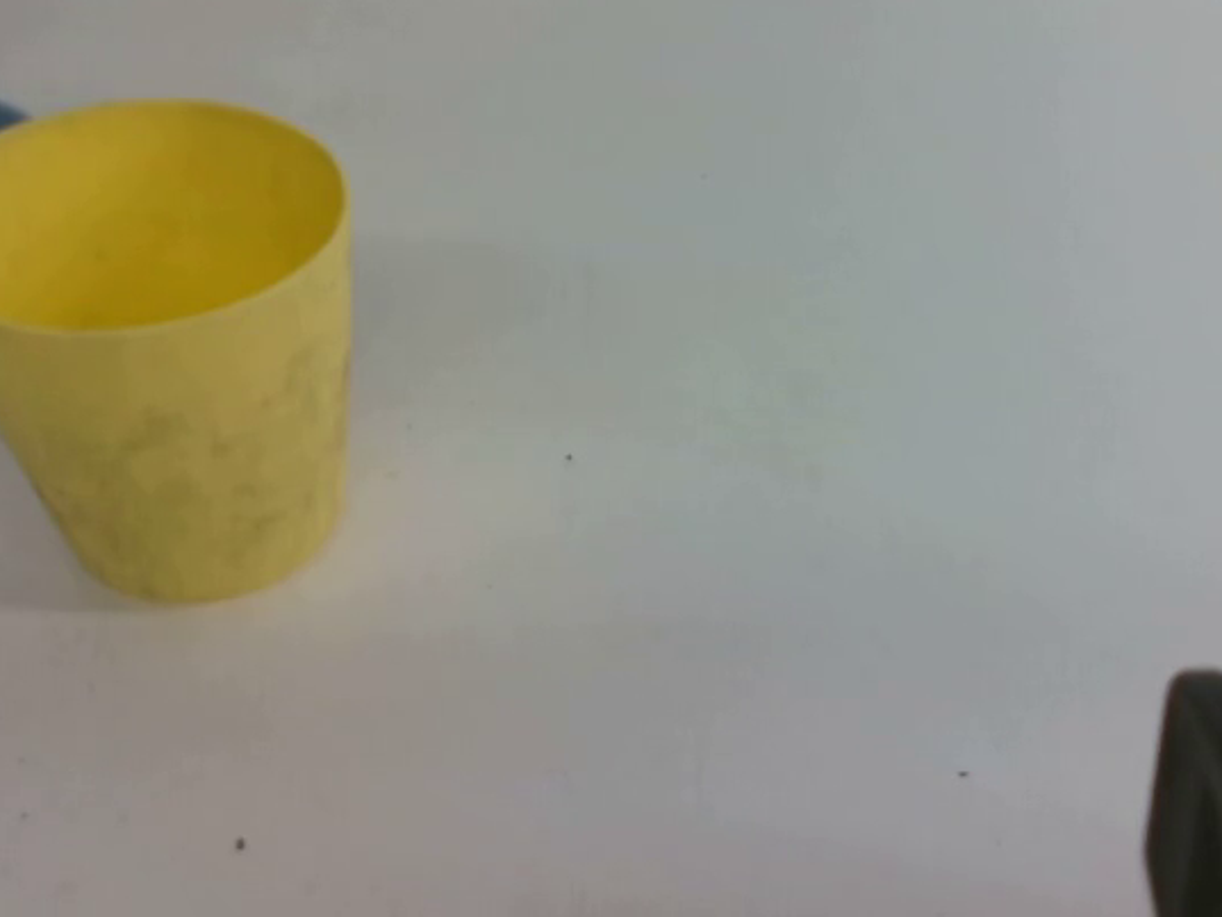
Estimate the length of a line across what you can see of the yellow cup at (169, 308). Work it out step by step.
Real size ≈ 10.4 cm
Edge pixels: (169, 101), (169, 601)
Apparent size = 601 - 101 = 500 px
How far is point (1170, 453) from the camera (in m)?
0.356
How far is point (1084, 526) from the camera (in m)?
0.334
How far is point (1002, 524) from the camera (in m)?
0.333
